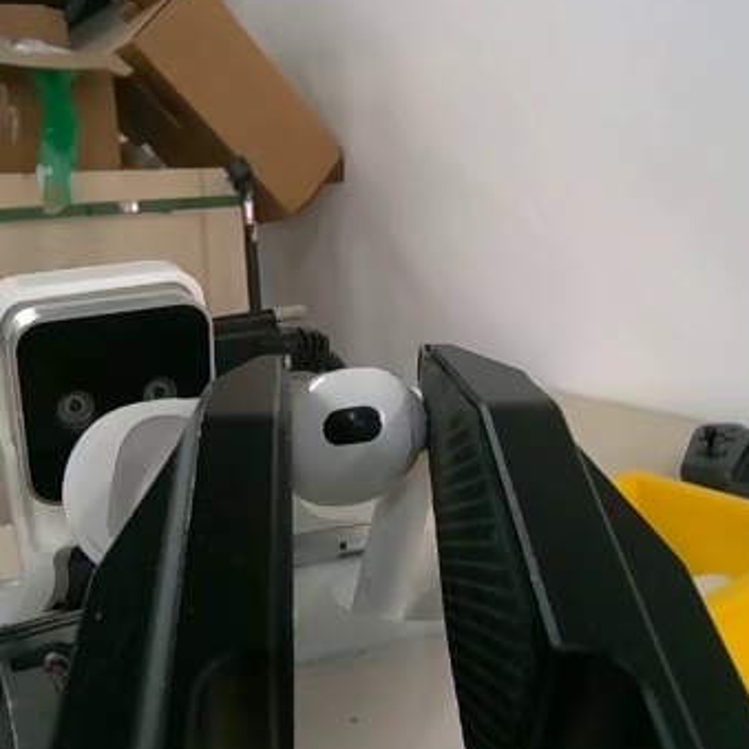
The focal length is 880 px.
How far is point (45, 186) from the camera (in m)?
1.13
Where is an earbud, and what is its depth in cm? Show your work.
Pixel: (359, 423)
Edges: (359, 367), (359, 502)
Size in pixels = 502 - 367 = 135 px
Real size ≈ 1.5 cm
Distance = focal length * real size / size in pixels = 880 * 1.5 / 135 = 9.8 cm
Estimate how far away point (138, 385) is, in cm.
18.7
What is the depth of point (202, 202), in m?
1.24
